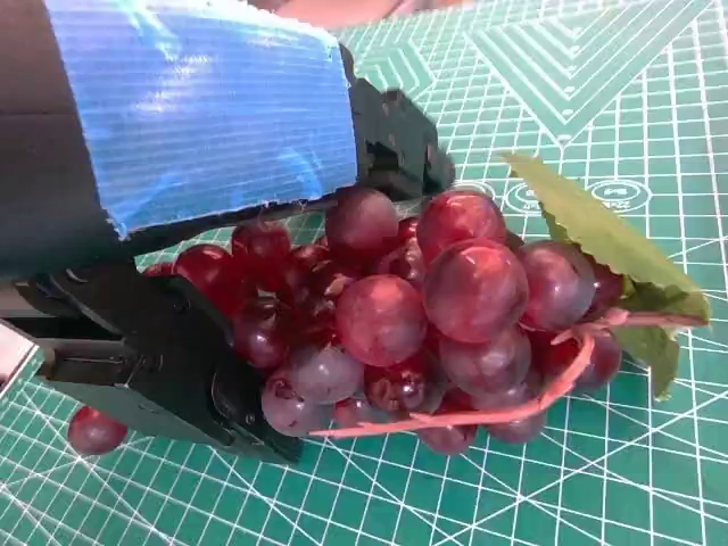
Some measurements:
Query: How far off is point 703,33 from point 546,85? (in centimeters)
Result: 6.8
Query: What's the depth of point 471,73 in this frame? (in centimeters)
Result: 24.1
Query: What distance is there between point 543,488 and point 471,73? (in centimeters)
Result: 21.1
